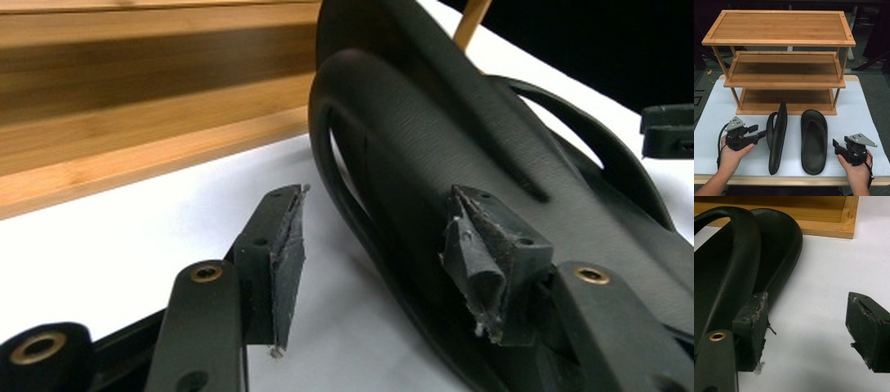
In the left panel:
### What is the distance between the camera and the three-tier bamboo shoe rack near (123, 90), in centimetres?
24.6 centimeters

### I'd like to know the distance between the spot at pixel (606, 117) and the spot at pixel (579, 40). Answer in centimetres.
57.7 centimeters

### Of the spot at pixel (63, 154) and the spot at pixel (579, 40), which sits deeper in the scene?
The spot at pixel (579, 40)

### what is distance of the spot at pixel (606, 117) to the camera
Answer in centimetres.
41.5 centimeters

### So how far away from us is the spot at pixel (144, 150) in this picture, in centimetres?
21.0 centimeters

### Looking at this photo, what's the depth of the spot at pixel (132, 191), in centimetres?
19.9 centimeters

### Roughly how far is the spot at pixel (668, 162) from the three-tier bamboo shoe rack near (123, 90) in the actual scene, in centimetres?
51.2 centimeters

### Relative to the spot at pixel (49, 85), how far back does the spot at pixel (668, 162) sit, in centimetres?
13.9 centimeters

